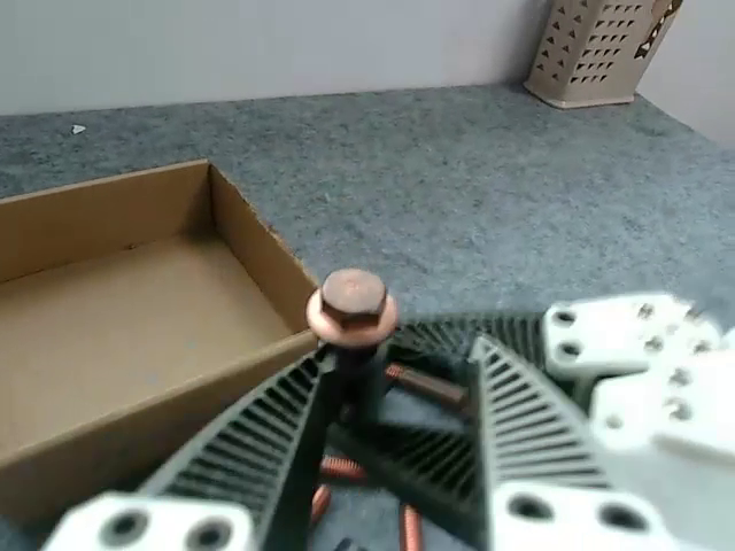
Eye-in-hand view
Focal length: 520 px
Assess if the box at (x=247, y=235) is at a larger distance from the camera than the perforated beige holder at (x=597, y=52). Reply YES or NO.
NO.
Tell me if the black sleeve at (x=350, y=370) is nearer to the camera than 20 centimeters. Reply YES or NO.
YES.
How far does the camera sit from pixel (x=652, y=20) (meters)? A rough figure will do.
0.59 meters.
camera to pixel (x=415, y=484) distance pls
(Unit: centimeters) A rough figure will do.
12 centimeters.
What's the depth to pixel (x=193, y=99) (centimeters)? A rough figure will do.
47 centimeters.
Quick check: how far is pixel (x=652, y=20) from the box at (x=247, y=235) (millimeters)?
558 millimeters.
